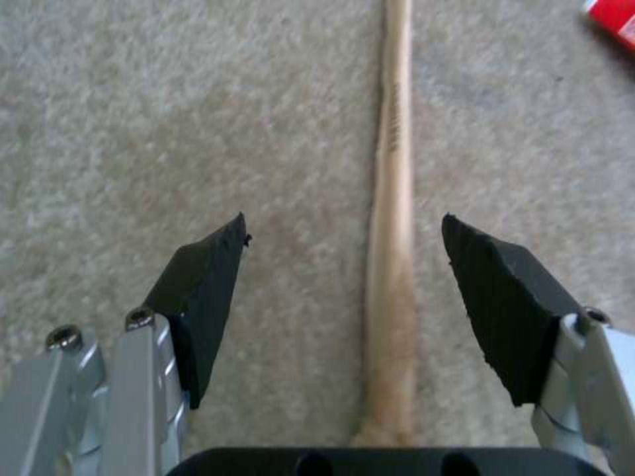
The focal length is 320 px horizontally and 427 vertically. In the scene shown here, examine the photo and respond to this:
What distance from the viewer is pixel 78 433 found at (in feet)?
0.256

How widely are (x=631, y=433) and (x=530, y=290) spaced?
3.3cm

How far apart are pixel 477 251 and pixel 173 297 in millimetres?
102

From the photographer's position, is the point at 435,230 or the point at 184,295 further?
the point at 435,230

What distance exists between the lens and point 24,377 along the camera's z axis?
7.2 centimetres

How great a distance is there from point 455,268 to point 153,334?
0.110m

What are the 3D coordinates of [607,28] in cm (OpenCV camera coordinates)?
(22.4, -12.1, 24.3)

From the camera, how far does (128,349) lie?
2.95 inches

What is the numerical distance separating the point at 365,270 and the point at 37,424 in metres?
0.124

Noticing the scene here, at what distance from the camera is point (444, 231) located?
139 mm

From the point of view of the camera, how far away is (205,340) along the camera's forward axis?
97 mm

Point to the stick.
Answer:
(390,265)

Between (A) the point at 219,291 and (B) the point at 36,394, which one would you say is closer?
(B) the point at 36,394

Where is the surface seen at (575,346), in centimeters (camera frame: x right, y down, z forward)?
(6.5, 2.1, 7.9)

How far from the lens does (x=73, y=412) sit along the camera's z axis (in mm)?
77

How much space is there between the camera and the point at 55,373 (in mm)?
73

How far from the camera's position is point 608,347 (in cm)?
7.2

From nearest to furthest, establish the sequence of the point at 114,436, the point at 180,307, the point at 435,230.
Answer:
1. the point at 114,436
2. the point at 180,307
3. the point at 435,230
